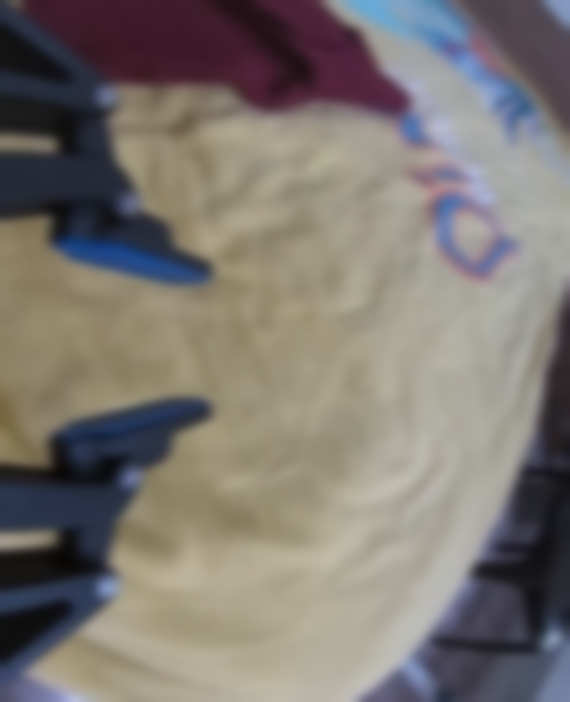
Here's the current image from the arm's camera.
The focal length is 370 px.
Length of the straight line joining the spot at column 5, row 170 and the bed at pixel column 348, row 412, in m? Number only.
0.228
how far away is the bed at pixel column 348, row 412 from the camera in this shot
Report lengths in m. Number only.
0.241
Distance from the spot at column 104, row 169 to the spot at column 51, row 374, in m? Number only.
0.134
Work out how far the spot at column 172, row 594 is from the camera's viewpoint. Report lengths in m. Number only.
0.153
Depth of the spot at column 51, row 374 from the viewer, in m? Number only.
0.160
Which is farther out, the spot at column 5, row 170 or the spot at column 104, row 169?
spot at column 104, row 169
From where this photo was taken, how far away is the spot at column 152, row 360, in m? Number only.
0.188
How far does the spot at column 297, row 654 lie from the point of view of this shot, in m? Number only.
0.177
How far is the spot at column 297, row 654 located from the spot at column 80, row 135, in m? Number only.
0.270
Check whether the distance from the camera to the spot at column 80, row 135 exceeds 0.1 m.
No.
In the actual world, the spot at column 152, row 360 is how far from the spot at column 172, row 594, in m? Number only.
0.124
